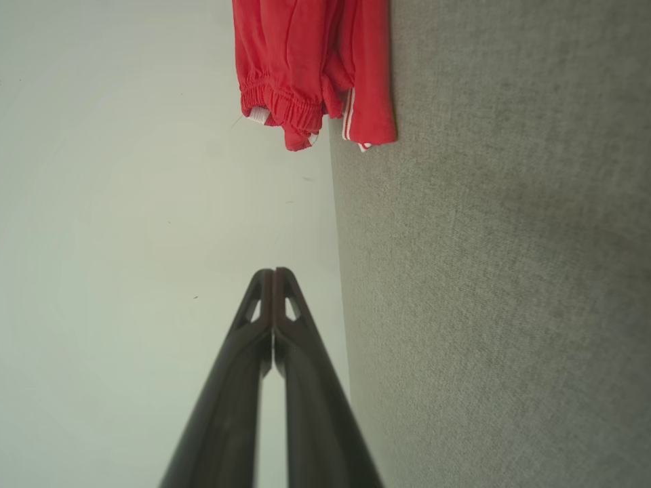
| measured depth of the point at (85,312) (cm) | 49 |
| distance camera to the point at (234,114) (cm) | 44 |
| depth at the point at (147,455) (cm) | 66 |
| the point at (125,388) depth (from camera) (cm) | 57 |
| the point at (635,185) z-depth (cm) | 9 |
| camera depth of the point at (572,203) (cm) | 10 |
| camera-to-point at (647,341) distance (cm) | 9 |
